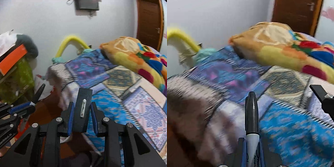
> Would you say the black Sharpie marker seen at (x=252, y=142) is behind the spot at (x=269, y=86), depth-wise, from the camera's view?
no
> Would you say the bright crumpled blanket seen at (x=321, y=58) is behind the spot at (x=192, y=127), depth-wise, from the camera's view?
yes
> Would you say the patchwork quilt seen at (x=287, y=133) is behind the spot at (x=167, y=86), depth-wise, from the camera's view?
no
> Would you say the spot at (x=187, y=22) is behind the spot at (x=290, y=55), depth-wise, from the camera's view?
yes
